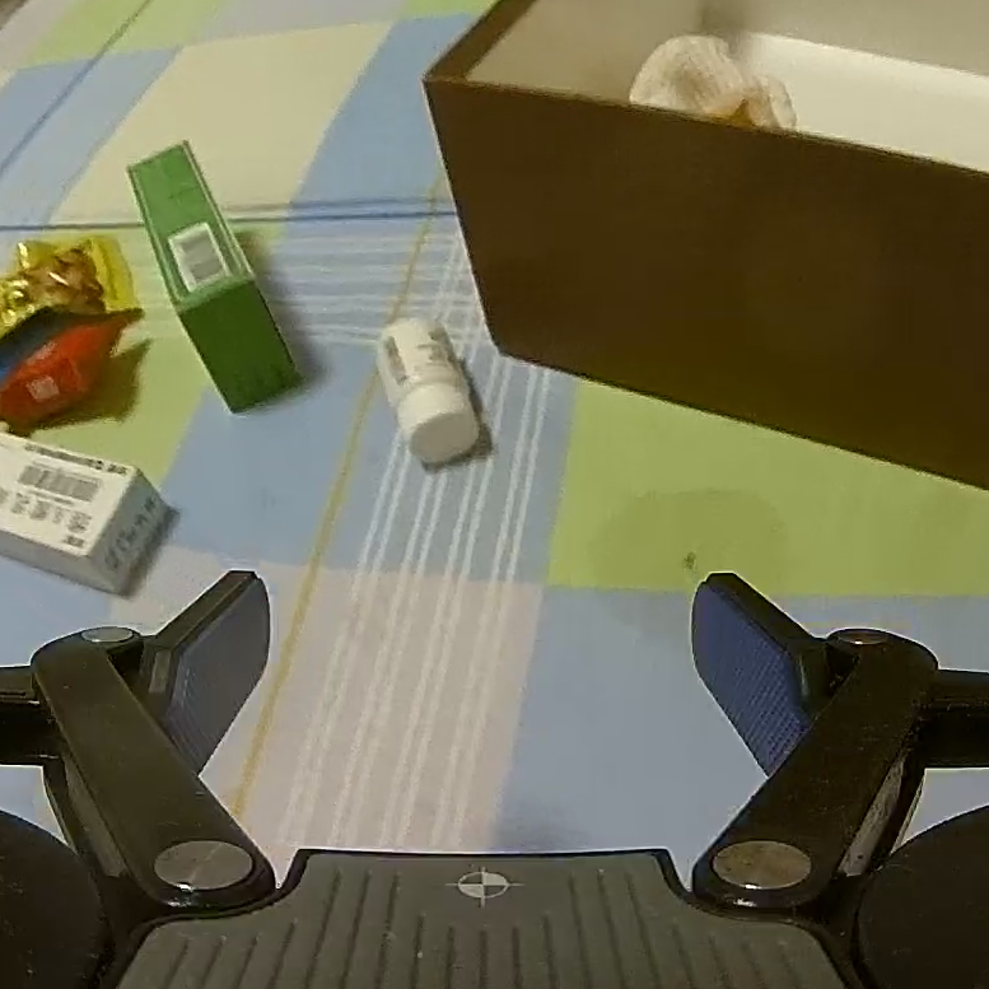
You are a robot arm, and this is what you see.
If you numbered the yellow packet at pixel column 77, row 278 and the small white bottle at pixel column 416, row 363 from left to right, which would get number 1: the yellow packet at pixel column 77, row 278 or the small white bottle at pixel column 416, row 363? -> the yellow packet
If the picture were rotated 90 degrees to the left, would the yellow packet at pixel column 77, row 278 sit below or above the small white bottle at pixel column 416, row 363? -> below
